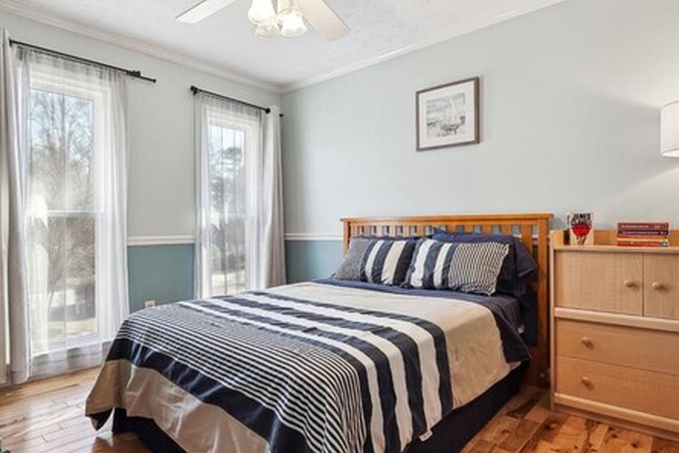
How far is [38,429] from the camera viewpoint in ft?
6.34

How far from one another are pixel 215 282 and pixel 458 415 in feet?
7.95

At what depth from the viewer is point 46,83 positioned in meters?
2.63

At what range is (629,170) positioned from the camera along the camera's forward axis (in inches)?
103

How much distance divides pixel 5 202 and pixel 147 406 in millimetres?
1702

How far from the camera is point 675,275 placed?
6.94ft

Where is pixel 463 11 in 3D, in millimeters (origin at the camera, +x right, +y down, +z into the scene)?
(815, -1459, 2954)

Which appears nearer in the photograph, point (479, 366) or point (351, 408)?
point (351, 408)

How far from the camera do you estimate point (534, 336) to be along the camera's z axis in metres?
2.79

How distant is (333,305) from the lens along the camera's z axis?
7.09ft

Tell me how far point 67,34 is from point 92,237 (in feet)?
4.79

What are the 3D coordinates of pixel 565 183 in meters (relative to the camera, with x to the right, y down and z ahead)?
(1.41, -0.27, 2.82)

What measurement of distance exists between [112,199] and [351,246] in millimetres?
1865

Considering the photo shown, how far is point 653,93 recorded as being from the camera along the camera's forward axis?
2550mm

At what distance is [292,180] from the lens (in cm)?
431

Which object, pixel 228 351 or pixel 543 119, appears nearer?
pixel 228 351

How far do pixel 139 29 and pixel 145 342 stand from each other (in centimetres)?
236

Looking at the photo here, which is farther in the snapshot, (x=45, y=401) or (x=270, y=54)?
(x=270, y=54)

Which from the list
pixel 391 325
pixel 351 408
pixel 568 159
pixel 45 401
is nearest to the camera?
pixel 351 408

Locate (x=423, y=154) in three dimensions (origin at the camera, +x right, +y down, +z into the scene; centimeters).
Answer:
(65, -57, 343)

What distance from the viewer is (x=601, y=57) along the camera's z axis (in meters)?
2.71

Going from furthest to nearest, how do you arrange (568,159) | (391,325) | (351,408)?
(568,159) → (391,325) → (351,408)

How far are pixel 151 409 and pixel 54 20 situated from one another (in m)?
2.69
